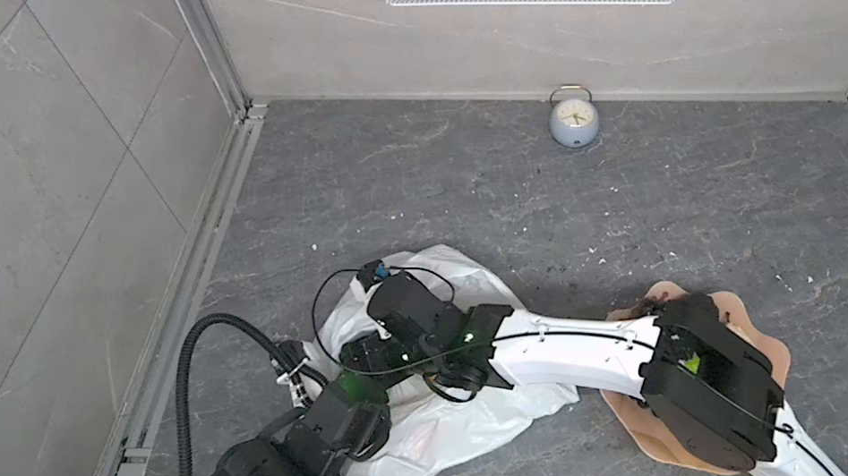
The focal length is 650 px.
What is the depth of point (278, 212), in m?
1.078
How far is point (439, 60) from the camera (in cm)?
120.4
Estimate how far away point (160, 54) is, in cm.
104.7
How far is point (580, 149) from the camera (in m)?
1.150
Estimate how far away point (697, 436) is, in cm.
53.7
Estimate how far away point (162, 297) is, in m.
1.026
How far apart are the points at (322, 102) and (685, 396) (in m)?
0.924
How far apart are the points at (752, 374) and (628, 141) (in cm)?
64.2
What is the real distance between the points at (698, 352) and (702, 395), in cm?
5.8
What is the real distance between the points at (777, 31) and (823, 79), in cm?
17.0
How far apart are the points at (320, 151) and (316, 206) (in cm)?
11.7
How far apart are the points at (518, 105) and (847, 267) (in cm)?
61.6
